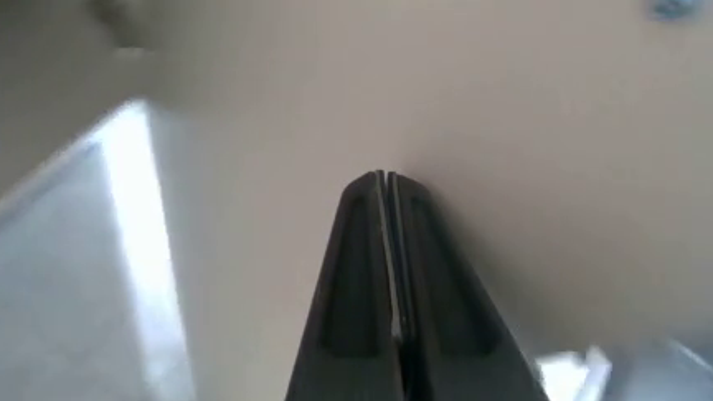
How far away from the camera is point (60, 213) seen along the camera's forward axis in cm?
61.5

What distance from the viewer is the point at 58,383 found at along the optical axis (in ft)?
1.831

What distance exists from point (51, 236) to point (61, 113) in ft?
0.485

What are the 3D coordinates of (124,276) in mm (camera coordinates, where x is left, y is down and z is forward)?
(273, 89, 625)

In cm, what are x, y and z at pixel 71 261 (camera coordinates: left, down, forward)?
(32.5, 7.0, 60.4)

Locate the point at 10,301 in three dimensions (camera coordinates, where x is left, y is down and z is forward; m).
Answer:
(0.371, 0.108, 0.563)

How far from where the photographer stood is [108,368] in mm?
584

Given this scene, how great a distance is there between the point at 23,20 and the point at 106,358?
14.55 inches

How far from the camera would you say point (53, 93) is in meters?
0.552

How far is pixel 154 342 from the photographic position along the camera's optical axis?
619 mm

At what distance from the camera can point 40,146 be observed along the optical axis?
0.528 metres

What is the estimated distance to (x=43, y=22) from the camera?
1.823 feet

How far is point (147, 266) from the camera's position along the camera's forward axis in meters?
0.649

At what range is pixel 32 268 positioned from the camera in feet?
1.913
